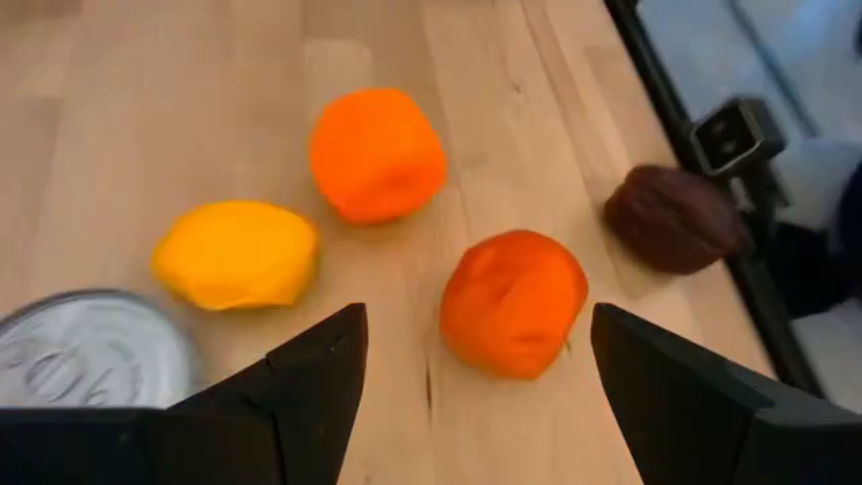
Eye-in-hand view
width across the yellow fruit at pixel <235, 251> = 5.1 cm
the can distance from viewpoint = 18.1 cm
dist the yellow fruit at pixel <235, 251> to the can at pixel <94, 348> = 6.7 cm
